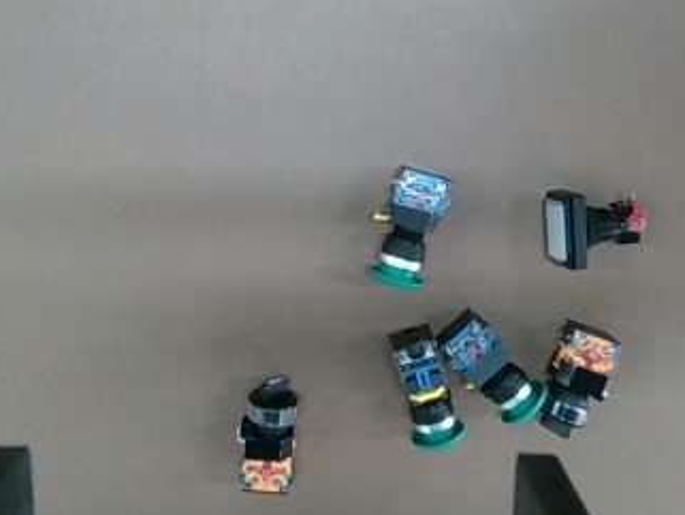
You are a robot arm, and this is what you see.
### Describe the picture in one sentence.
Six electrical switches and push buttons, some with green caps, lie scattered on a plain surface, with dark gripper fingers at the bottom edge.

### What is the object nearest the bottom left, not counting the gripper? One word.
Switch

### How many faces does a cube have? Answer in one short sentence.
A cube has six faces.

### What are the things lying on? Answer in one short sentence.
They are on a plain grey-brown surface.

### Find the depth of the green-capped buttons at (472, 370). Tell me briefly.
The green-capped buttons at (472, 370) sits 22 inches from the camera.

